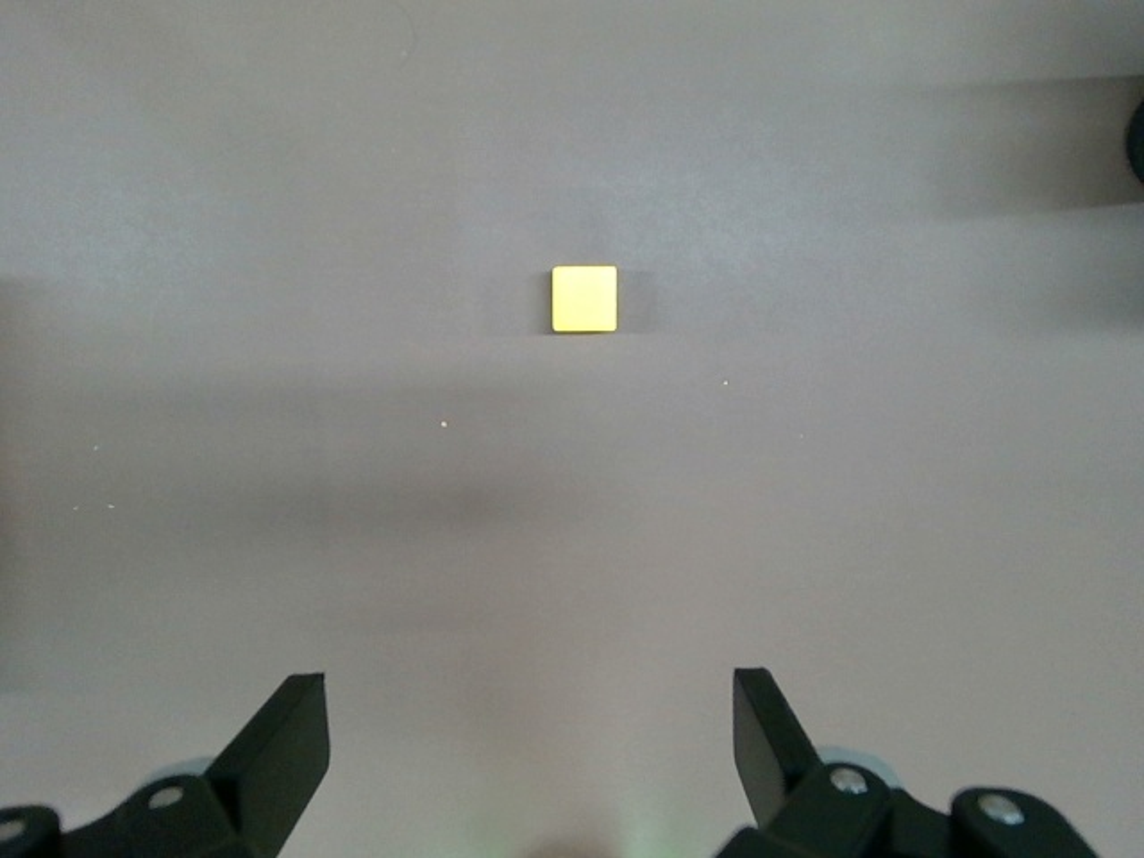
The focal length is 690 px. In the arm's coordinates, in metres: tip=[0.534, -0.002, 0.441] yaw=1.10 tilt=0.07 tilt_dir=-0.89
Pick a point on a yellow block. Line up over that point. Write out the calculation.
Yellow block: at (585, 290)
Where the gripper would land: (574, 408)
Offset right in the picture ≈ 0.010 m
Offset up in the picture ≈ 0.098 m
Picture right, in the arm's axes = (cos(yaw), sin(yaw)) = (cos(1.10), sin(1.10)) = (0.454, 0.891)
Picture up, in the arm's axes = (-sin(yaw), cos(yaw)) = (-0.891, 0.454)
Move = offset right * picture right + offset up * picture up = 0.010 * (0.454, 0.891) + 0.098 * (-0.891, 0.454) = (-0.083, 0.053) m
Target = tip + move = (0.534, -0.002) + (-0.083, 0.053) = (0.451, 0.051) m
Distance to move = sqrt((-0.083)^2 + 0.053^2) = 0.098 m
Lined up already (within 0.02 m)? 0.098 >= 0.02, so no
